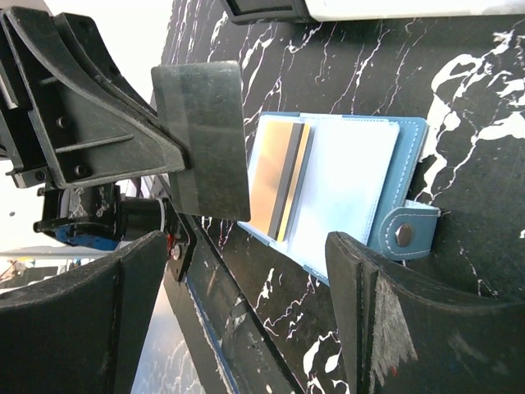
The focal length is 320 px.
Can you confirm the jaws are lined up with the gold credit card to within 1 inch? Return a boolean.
False

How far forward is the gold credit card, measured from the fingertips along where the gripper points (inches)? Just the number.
3.1

